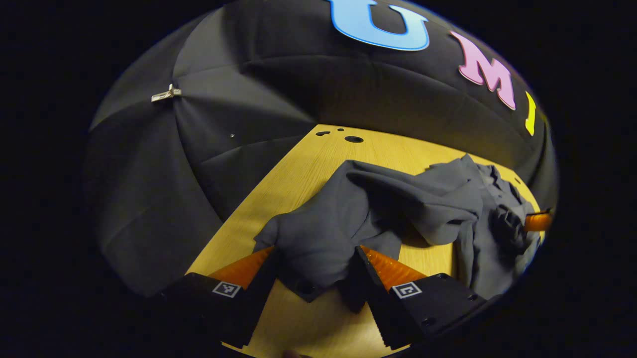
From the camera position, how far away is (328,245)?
126mm

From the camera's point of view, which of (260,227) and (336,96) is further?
(336,96)

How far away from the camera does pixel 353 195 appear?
0.182 m

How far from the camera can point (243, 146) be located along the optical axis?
462 millimetres

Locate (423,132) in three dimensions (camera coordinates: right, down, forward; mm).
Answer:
(365, -199, 433)

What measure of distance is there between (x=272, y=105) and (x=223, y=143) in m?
0.208

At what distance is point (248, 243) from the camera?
0.151 meters

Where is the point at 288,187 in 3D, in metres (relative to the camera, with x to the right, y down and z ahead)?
(-0.044, 0.008, 0.242)

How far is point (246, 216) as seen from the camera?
18.6 cm

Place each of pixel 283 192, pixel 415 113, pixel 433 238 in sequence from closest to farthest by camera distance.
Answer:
pixel 433 238 < pixel 283 192 < pixel 415 113

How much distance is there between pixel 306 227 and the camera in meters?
0.141

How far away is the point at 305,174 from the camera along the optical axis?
0.273 meters

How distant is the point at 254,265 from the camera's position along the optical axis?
9.6 cm

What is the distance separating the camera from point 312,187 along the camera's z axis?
0.802 ft

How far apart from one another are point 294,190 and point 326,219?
0.104 metres

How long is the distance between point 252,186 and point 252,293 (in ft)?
1.660

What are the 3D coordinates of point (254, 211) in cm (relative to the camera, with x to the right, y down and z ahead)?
(-8.3, 4.2, 19.6)

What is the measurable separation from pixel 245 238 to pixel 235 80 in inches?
19.37

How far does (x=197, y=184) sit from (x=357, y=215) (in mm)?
480

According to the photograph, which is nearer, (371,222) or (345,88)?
(371,222)

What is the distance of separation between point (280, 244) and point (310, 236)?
31 millimetres

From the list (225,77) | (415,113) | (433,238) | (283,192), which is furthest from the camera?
(415,113)
